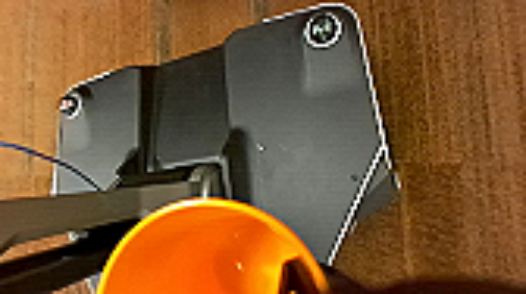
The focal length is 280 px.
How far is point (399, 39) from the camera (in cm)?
65.8
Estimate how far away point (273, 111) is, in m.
0.445
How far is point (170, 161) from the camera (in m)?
0.525
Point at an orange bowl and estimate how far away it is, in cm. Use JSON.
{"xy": [208, 245], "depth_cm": 16.3}
